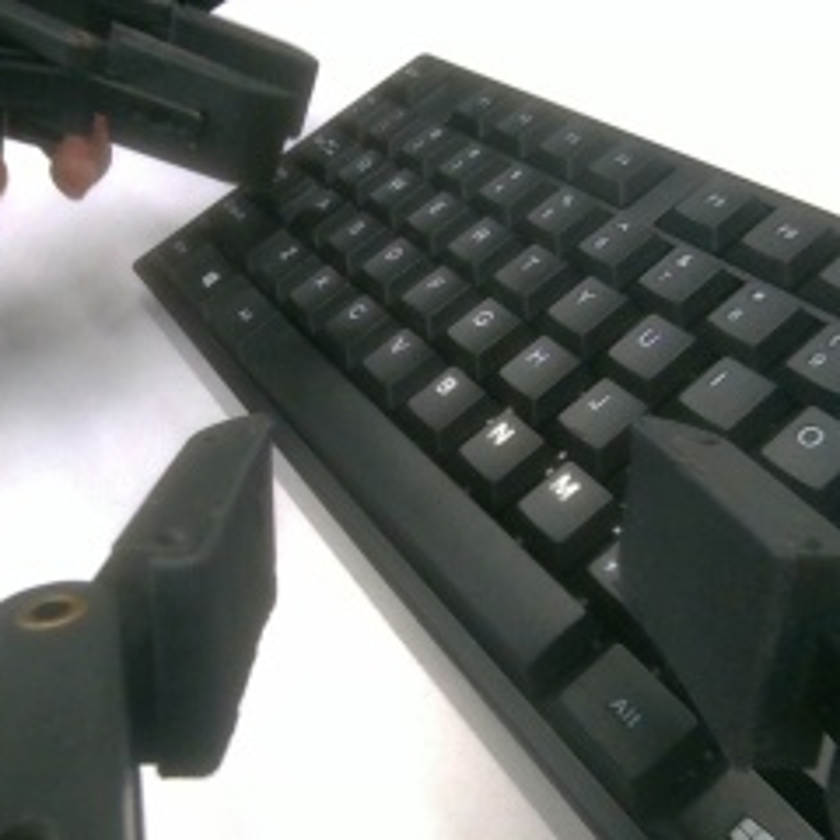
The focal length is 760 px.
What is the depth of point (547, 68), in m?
0.27
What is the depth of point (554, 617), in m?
0.13
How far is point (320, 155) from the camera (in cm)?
24.7
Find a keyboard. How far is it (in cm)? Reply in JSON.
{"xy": [502, 285], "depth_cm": 18.6}
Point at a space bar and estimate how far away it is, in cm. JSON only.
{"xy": [512, 603], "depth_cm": 13.8}
